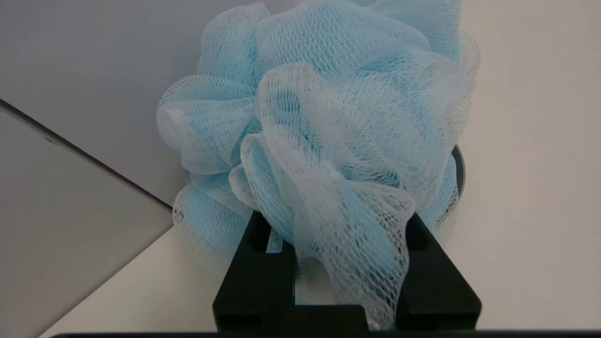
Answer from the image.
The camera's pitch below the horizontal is 55 degrees.
